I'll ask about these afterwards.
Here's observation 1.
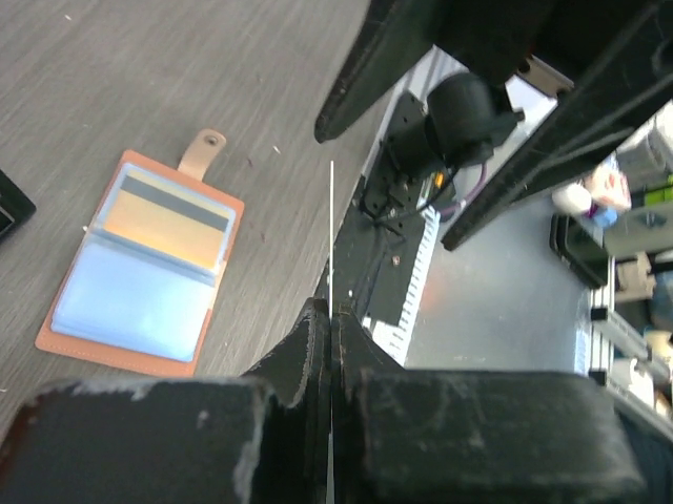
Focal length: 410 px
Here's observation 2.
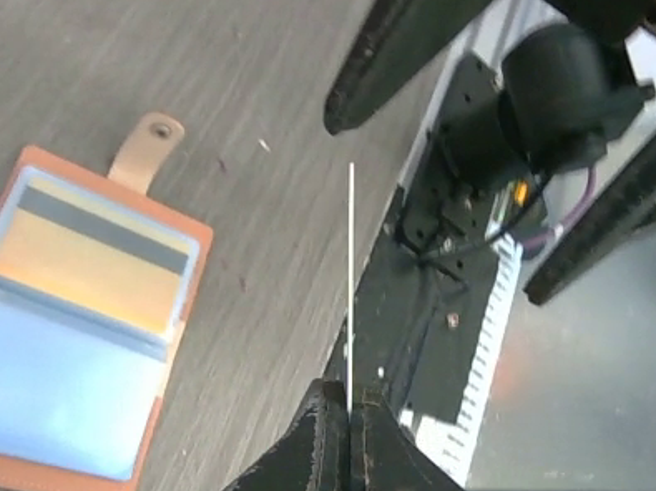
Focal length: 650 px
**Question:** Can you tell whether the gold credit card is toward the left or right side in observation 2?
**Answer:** left

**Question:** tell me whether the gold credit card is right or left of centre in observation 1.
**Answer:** left

